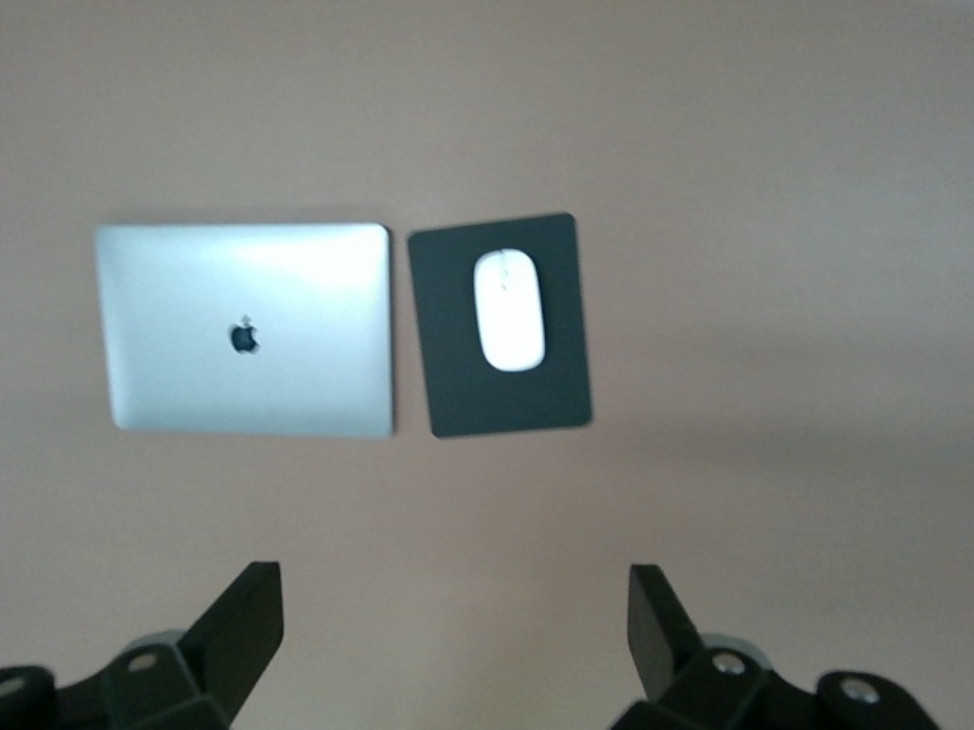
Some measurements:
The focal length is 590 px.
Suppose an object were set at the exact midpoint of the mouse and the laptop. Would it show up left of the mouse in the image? yes
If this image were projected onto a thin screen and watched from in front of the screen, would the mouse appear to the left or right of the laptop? right
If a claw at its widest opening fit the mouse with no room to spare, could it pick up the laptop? no
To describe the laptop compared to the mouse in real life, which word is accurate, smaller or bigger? bigger
